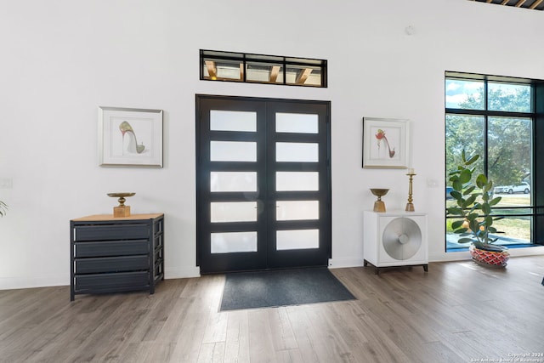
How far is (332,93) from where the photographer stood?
10.6 ft

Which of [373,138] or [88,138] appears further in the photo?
[373,138]

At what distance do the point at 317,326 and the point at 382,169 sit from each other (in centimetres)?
237

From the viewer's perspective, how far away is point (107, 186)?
2.79m

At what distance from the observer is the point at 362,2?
326cm

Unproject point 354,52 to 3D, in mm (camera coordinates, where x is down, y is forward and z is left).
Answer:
(-1829, 3271, -1173)

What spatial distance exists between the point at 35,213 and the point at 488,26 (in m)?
6.78

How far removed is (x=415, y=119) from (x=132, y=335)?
421cm

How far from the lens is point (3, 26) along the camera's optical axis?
2.59m

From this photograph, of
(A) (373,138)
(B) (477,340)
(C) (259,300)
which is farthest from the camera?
(A) (373,138)

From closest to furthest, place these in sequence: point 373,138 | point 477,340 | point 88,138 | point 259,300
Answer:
point 477,340
point 259,300
point 88,138
point 373,138

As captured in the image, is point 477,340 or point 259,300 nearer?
point 477,340

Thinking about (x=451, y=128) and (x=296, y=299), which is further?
(x=451, y=128)

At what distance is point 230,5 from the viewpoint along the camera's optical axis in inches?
118

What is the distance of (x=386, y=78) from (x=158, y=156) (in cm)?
333

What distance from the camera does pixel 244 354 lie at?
1.57 meters

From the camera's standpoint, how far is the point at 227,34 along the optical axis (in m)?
2.99

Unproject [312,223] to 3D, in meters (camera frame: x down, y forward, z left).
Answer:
(0.59, 3.25, -0.57)

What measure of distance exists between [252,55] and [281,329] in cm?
316

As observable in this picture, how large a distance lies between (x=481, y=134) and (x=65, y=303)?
603 centimetres

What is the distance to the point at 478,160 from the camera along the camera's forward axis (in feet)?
12.4

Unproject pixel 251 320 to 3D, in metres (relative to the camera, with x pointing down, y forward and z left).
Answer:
(1.20, 1.98, 0.18)

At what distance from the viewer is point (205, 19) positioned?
9.66 feet
